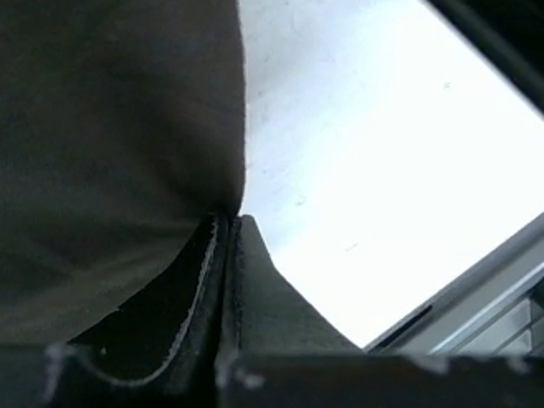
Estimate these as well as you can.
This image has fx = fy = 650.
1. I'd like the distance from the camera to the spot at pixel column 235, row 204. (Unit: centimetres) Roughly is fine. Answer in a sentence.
The spot at pixel column 235, row 204 lies at roughly 17 cm from the camera.
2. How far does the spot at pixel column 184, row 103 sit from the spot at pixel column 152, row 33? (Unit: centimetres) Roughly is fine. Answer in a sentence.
The spot at pixel column 152, row 33 and the spot at pixel column 184, row 103 are 2 cm apart.
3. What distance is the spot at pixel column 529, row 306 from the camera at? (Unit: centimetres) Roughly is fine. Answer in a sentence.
The spot at pixel column 529, row 306 sits 31 cm from the camera.
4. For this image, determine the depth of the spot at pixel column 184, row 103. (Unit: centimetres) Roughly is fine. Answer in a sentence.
From the lens, the spot at pixel column 184, row 103 is about 14 cm away.
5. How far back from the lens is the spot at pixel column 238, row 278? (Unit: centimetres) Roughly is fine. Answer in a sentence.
The spot at pixel column 238, row 278 lies at roughly 10 cm from the camera.
